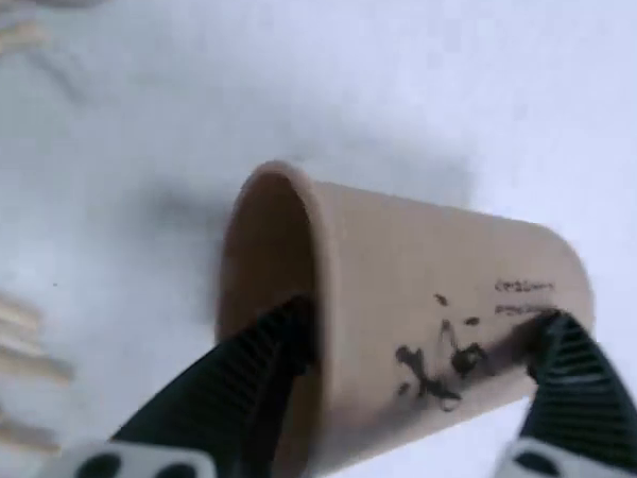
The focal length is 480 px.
<question>I need the actual distance from pixel (288, 107) to pixel (610, 309), not the on-screen one.
[1] 6 inches
[2] 3 inches</question>
<answer>1</answer>
<question>Would you say pixel (610, 309) or pixel (202, 209) is farther from the camera?
[1] pixel (202, 209)
[2] pixel (610, 309)</question>
<answer>2</answer>
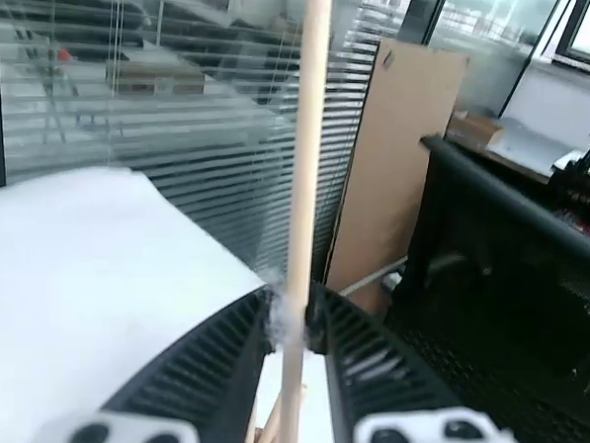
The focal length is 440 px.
<question>I need the actual distance from pixel (588, 2) to pixel (76, 353), not the on-screen one.
[1] 172 inches
[2] 88 inches</question>
<answer>2</answer>
<question>Would you say pixel (446, 233) or pixel (157, 344) is farther from the camera?
[1] pixel (446, 233)
[2] pixel (157, 344)</question>
<answer>1</answer>
